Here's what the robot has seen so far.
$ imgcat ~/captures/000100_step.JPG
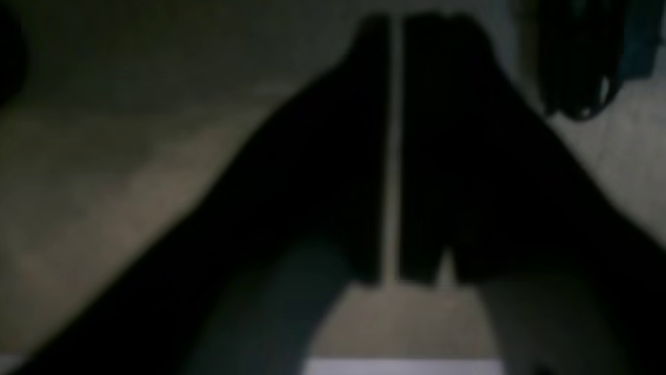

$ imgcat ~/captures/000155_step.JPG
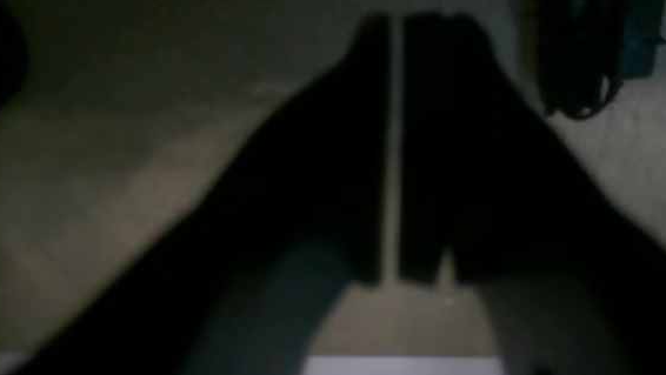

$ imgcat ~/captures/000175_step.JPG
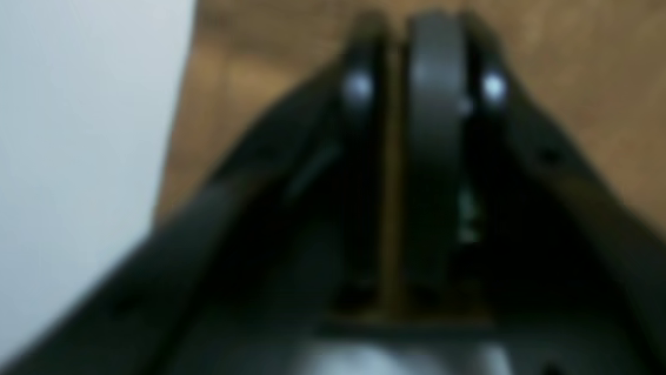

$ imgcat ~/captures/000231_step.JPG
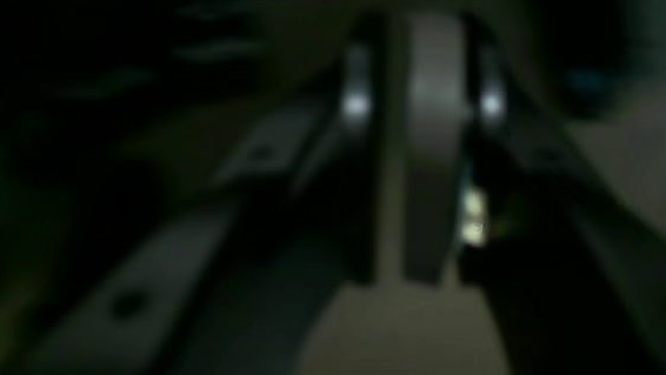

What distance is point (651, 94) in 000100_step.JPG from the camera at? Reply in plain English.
Maybe 65.8 cm.
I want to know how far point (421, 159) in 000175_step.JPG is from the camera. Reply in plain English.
9.6 cm or so.
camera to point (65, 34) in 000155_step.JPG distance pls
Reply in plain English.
It's roughly 74.4 cm from the lens.
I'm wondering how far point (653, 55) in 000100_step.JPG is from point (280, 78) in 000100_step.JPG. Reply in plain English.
Roughly 40.2 cm.
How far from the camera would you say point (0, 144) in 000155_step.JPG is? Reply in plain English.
Looks like 87.9 cm.
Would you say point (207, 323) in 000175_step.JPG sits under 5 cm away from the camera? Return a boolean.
False
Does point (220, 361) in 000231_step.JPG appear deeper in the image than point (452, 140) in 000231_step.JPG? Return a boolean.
False
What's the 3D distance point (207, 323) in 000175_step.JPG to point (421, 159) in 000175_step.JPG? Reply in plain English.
About 4.2 cm.
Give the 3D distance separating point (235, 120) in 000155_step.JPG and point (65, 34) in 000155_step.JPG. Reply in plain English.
roughly 21.0 cm
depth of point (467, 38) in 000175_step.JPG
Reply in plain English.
I'd estimate 10.1 cm.
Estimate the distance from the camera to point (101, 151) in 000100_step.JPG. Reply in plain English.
85.9 cm.
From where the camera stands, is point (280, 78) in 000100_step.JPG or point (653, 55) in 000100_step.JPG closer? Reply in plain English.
It looks like point (653, 55) in 000100_step.JPG is nearer.
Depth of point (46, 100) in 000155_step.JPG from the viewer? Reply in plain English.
It's roughly 81.7 cm from the lens.
